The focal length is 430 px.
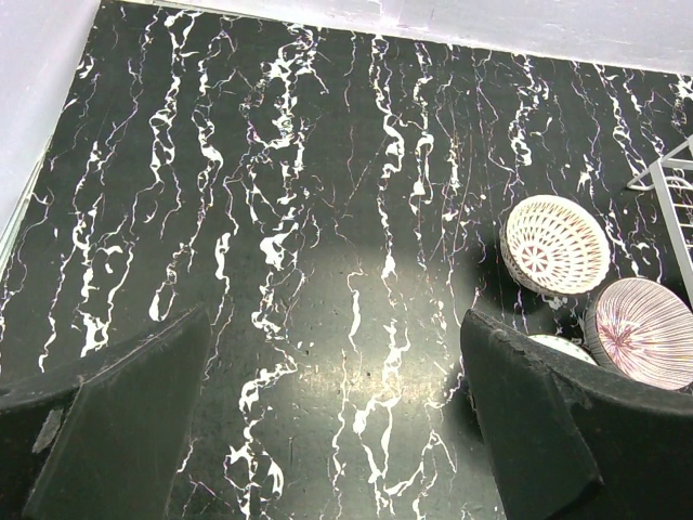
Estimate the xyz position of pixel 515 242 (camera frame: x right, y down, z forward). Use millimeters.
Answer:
(197, -23, 468)

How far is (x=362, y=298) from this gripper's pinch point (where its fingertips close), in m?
0.292

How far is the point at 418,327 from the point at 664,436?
37.2cm

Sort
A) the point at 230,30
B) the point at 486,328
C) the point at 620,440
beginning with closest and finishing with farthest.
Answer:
the point at 620,440 < the point at 486,328 < the point at 230,30

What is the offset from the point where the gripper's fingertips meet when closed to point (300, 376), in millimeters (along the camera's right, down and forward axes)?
(-34, 88, 253)

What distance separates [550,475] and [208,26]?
0.630 metres

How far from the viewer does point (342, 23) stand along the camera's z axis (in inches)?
23.19

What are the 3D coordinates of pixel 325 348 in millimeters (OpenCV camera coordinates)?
(-13, 83, 415)

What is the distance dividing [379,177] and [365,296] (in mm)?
149

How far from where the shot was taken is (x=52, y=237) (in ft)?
1.391

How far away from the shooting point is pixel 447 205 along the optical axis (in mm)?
497

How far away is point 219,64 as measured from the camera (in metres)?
0.537

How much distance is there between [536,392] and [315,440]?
31.7 cm

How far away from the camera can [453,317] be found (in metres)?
0.444

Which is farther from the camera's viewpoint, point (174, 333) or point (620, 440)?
point (174, 333)

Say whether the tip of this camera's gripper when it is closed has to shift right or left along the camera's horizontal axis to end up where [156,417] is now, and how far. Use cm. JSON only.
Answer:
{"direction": "left", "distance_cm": 3.9}

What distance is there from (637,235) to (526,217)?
0.554 feet

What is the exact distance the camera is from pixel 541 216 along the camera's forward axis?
466 millimetres

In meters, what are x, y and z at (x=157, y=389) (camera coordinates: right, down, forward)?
(-0.040, 0.028, 0.094)

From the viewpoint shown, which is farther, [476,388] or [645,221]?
[645,221]

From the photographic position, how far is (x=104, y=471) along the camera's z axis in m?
0.069

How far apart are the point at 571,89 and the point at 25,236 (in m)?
0.707

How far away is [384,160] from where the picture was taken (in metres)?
0.510

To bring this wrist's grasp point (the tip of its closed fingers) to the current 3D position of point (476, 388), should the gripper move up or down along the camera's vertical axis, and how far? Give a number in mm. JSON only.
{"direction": "down", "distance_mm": 21}

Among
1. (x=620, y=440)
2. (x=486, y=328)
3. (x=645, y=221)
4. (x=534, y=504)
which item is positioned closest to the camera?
(x=620, y=440)

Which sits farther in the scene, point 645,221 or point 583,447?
point 645,221

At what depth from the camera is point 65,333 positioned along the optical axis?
1.281 feet
